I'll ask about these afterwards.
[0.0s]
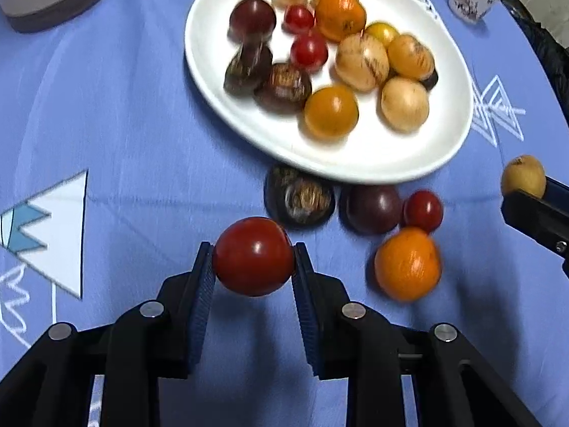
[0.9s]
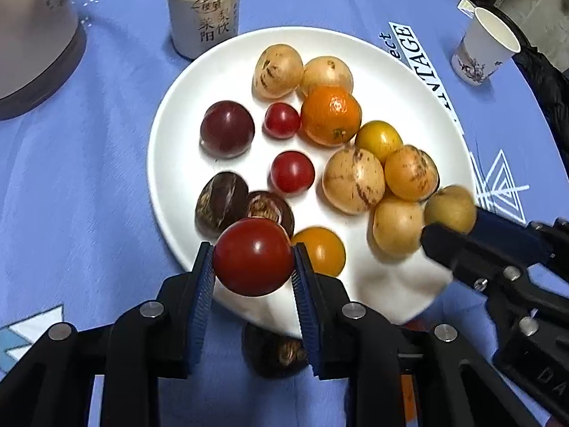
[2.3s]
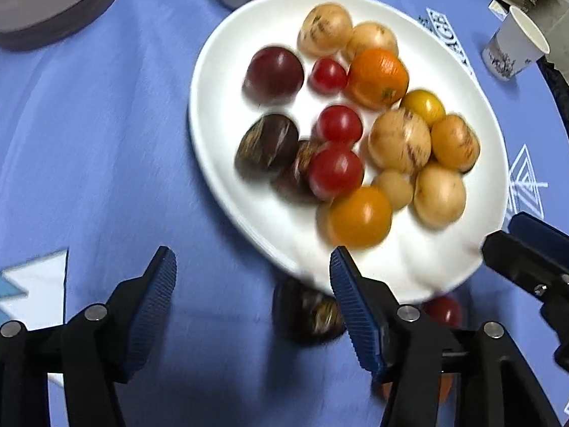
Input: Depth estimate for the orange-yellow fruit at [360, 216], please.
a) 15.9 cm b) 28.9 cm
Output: a
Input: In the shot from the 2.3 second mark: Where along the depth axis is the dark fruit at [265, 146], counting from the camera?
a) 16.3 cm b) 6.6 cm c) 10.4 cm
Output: a
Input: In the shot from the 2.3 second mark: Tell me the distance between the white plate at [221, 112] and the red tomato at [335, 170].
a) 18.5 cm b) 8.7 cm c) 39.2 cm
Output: b
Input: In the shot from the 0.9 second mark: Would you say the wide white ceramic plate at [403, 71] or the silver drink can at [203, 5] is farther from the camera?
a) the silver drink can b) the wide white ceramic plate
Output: b
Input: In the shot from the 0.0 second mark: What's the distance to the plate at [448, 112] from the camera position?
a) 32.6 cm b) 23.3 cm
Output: b
